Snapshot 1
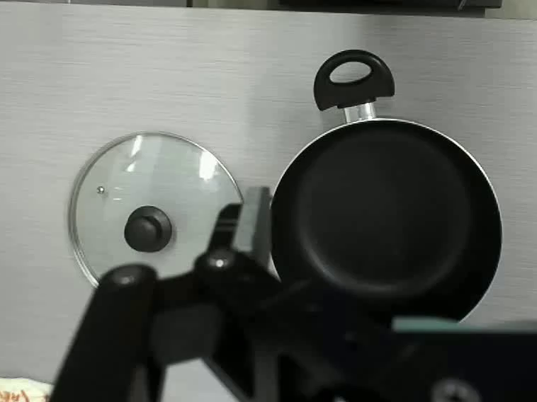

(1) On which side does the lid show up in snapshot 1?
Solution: Left
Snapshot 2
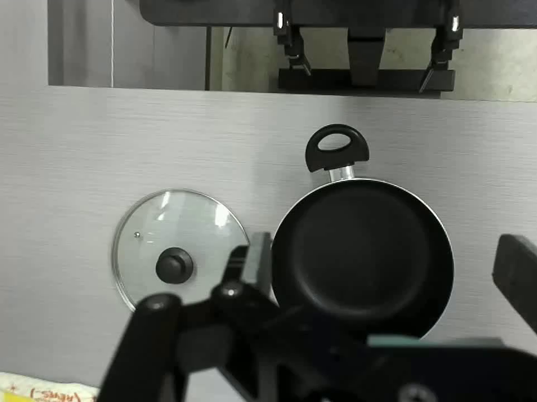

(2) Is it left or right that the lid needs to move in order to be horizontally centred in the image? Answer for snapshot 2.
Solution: Right
